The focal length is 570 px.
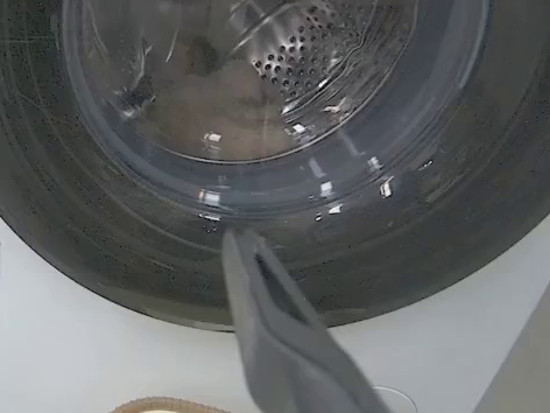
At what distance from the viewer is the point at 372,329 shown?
0.598m

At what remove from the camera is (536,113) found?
17.63 inches

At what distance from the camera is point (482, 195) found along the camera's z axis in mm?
470

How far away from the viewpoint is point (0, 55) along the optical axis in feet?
1.271

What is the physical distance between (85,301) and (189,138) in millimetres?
189

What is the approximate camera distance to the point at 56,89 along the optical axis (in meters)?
0.427

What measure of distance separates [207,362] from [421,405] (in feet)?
0.769

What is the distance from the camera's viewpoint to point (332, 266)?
489 millimetres

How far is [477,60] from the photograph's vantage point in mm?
459

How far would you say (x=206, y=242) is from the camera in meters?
0.483

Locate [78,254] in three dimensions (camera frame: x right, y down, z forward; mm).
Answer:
(-163, 42, 462)

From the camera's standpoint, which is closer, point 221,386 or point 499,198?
point 499,198

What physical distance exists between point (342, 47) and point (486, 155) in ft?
0.440

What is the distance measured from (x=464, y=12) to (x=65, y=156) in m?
0.316

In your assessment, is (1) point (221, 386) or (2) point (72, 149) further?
(1) point (221, 386)

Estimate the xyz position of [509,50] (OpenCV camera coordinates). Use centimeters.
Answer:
(15.6, -10.6, 44.2)

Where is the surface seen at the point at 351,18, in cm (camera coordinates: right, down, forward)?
(5.7, -14.6, 47.5)

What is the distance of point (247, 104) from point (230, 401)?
323mm

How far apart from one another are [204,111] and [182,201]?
0.080m

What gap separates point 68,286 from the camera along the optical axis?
0.521 m

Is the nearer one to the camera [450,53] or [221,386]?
[450,53]
